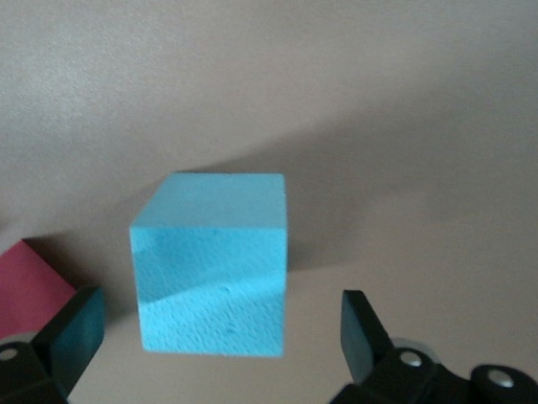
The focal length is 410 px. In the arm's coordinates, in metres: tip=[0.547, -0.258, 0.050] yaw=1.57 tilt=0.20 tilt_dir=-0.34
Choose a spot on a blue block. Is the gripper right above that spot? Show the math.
Blue block: at (208, 239)
Spot straight below the gripper: (222, 310)
Offset right in the image ≈ -0.004 m
Offset up in the image ≈ 0.034 m
Image right, in the arm's axes = (cos(yaw), sin(yaw)) = (cos(1.57), sin(1.57)) = (0.001, 1.000)
Image up, in the arm's axes = (-sin(yaw), cos(yaw)) = (-1.000, 0.001)
Move = offset right × image right + offset up × image up = -0.004 × (0.001, 1.000) + 0.034 × (-1.000, 0.001) = (-0.034, -0.004) m
New position = tip + move = (0.547, -0.258) + (-0.034, -0.004) = (0.513, -0.262) m
Distance to move = √((-0.034)² + (-0.004)²) = 0.034 m
Lined up (within 0.02 m)? 0.034 ≥ 0.02, so no
